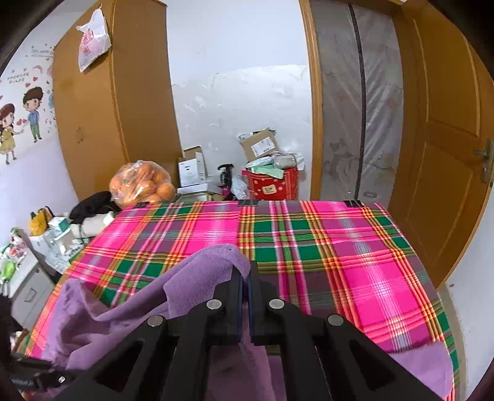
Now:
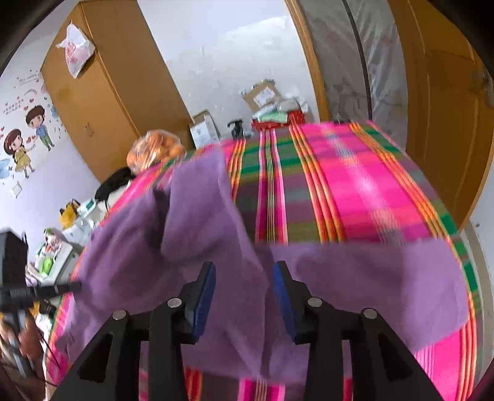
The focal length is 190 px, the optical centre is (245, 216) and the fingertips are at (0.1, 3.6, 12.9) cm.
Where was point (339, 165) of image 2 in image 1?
[357, 262]
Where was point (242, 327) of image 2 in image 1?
out of view
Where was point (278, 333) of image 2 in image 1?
out of view
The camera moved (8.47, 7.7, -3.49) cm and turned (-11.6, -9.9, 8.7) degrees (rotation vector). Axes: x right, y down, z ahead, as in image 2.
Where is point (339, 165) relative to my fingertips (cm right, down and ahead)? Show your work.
Same point in image 1: (357, 262)
Lens distortion: too large to triangulate
Estimated depth ≈ 27.7 cm
Right of the camera ≈ 15.5 cm
Down from the camera ≈ -8.4 cm
From the fingertips = (right, down, depth) - fingertips = (15.5, -8.4, 27.7) - (0.1, 3.6, 12.9) = (15.4, -12.0, 14.8) cm
Is that point where the fingertips would close? no
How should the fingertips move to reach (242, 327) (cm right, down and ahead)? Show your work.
Same point in image 1: out of view, so can't triangulate
Estimated depth ≈ 14.5 cm
Right of the camera ≈ -0.2 cm
Down from the camera ≈ 9.7 cm
From the fingertips = (right, down, depth) - fingertips = (-0.2, 9.7, 14.5) - (0.1, 3.6, 12.9) = (-0.3, 6.1, 1.6) cm
Is that point where the fingertips would close? no
